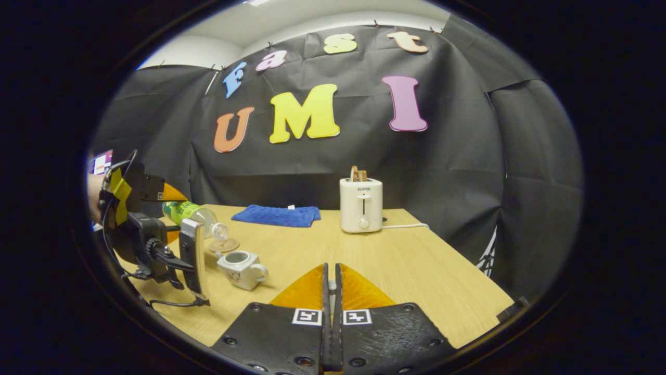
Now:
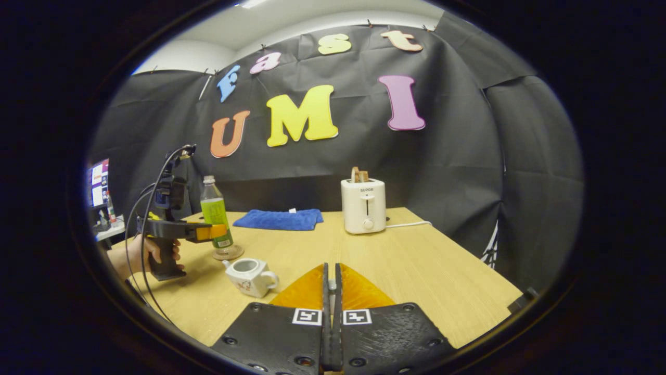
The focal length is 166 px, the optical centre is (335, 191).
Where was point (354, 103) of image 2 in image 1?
[356, 103]
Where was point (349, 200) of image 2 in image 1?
[346, 198]
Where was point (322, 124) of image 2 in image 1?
[324, 122]
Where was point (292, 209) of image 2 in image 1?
[291, 206]
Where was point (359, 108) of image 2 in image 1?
[362, 107]
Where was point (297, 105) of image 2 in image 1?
[301, 103]
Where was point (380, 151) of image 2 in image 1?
[380, 151]
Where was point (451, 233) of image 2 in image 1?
[448, 237]
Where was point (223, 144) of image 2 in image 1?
[226, 139]
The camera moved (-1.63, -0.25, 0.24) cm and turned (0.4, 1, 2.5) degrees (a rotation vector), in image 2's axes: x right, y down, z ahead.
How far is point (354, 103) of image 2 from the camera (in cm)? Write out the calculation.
Match in image 1: (356, 103)
Lens distortion: too large to triangulate
Depth by eye ≈ 62.2 cm
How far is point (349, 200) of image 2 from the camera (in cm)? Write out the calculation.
Match in image 1: (346, 198)
Lens distortion: small
Corrected for the turn = (346, 198) rotated by (-0.4, -1, -2.5) degrees = (343, 199)
Parallax in x = 343 - 349 = -6 px, too small to triangulate
Depth by eye ≈ 47.1 cm
